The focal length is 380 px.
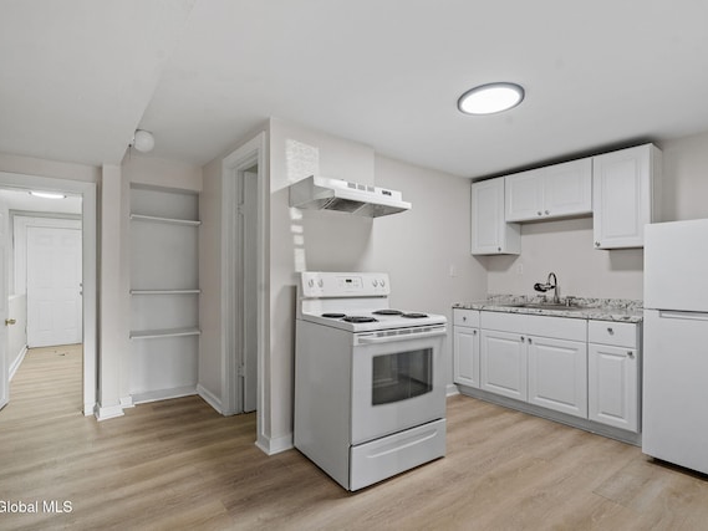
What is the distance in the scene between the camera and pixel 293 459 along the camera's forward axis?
2.49 meters

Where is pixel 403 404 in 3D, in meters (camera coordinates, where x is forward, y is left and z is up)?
(2.31, -0.30, -0.84)

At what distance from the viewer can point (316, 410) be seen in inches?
93.9

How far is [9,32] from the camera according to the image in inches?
56.9

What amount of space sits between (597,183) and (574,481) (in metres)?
2.29

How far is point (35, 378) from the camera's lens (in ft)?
14.0

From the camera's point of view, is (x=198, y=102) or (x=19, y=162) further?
(x=19, y=162)

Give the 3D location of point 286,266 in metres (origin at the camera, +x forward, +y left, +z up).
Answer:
(2.66, 0.47, -0.01)

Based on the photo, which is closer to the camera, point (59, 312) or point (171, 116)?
point (171, 116)

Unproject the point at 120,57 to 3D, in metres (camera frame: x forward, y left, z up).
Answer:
(1.64, 1.02, 0.90)

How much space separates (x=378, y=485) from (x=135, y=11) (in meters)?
2.51

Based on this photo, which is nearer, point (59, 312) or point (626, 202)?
point (626, 202)

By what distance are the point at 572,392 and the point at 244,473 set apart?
2.49 metres

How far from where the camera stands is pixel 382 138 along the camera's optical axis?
304 cm

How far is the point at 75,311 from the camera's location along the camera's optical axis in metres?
6.34

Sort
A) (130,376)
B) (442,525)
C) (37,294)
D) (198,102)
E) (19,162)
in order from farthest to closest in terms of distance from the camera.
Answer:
(37,294)
(130,376)
(19,162)
(198,102)
(442,525)

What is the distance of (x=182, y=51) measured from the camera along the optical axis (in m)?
1.81

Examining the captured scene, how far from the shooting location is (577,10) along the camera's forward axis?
1590 millimetres

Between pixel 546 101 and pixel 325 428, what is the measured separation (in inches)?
95.5

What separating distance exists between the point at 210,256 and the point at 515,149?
291 cm

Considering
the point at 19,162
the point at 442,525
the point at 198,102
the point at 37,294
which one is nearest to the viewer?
the point at 442,525

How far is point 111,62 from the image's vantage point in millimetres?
1674

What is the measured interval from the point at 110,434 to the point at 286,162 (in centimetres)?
240
